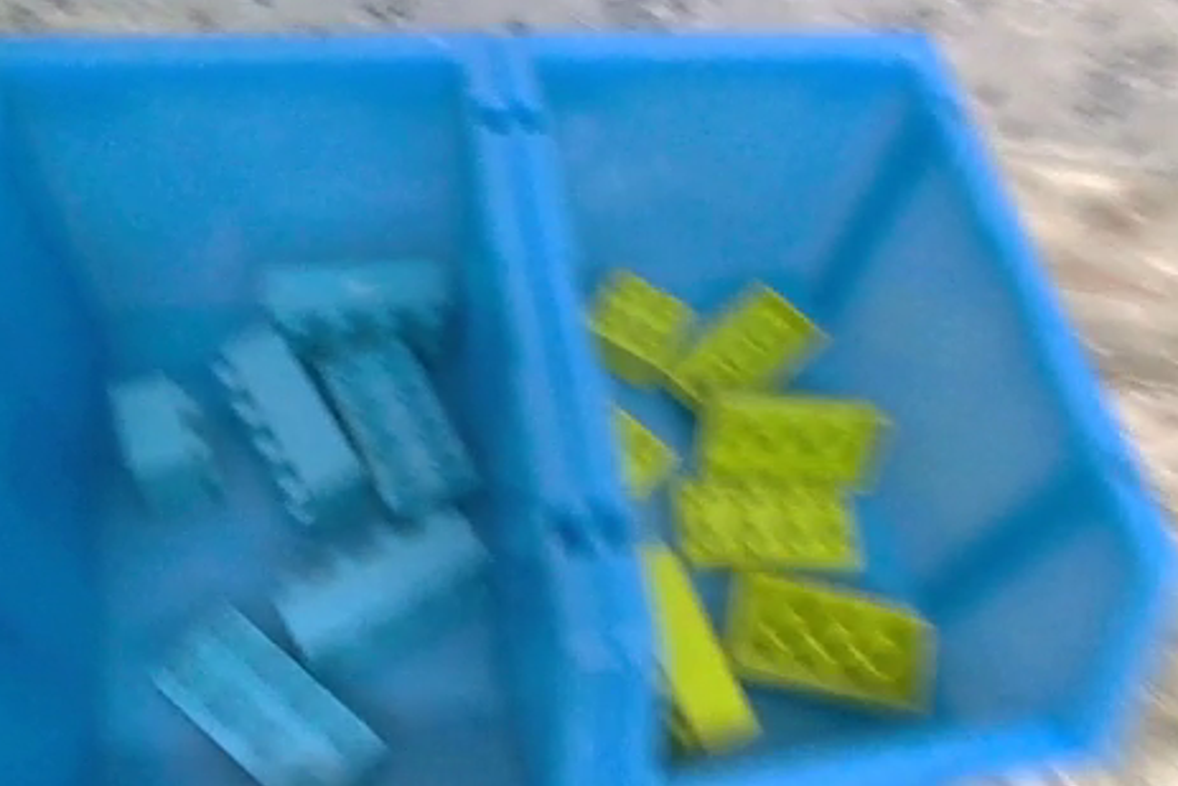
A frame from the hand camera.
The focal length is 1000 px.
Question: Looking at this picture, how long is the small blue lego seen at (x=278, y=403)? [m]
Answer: Approx. 0.073 meters.

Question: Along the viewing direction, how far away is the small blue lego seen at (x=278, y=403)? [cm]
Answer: Approx. 32.9 centimeters.

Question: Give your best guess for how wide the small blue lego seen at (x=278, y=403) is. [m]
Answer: Approx. 0.026 meters.

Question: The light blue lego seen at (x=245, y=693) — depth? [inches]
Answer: Approx. 11.6 inches.

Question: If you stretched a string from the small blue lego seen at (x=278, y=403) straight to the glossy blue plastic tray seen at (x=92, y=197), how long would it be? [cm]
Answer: Approx. 8.8 centimeters.

